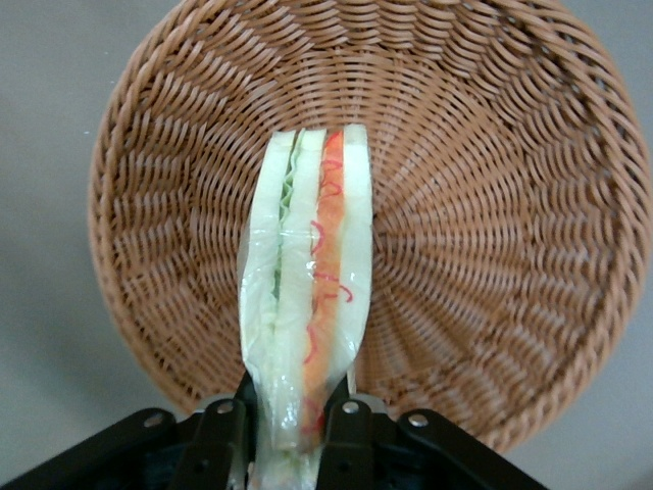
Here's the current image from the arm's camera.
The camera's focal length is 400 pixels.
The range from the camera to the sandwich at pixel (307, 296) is 14 centimeters.
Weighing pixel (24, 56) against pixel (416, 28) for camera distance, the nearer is pixel (416, 28).
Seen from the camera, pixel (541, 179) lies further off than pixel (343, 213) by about 8 centimeters.
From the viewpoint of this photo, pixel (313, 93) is 23 centimeters away.
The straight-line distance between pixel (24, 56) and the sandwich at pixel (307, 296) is 27 centimeters.
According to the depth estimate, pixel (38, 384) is 32 centimeters from the camera.
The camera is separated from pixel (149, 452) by 10 centimeters.
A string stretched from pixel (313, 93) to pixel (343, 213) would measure 11 centimeters.
